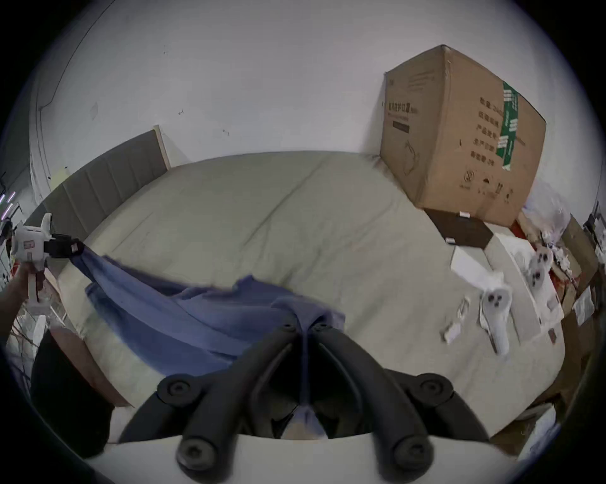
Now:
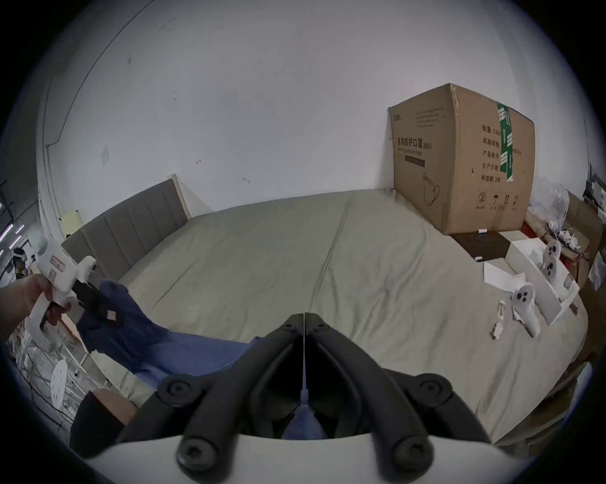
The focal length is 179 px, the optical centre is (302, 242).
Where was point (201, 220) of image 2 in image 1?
[177, 171]
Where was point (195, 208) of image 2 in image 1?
[175, 159]
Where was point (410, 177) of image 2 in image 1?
[394, 144]
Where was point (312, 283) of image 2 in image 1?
[246, 233]
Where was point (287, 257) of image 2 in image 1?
[235, 206]
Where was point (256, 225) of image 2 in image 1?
[222, 176]
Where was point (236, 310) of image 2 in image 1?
[172, 254]
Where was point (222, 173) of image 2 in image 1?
[202, 124]
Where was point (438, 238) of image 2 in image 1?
[407, 209]
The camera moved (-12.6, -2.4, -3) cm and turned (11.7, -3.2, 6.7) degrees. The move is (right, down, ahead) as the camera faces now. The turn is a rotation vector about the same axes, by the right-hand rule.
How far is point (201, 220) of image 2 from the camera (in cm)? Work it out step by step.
Match in image 1: (177, 171)
Lens distortion: too large to triangulate
Depth by eye ~ 108.9 cm
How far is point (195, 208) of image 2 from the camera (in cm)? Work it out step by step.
Match in image 1: (175, 159)
Lens distortion: too large to triangulate
Depth by eye ~ 123.2 cm
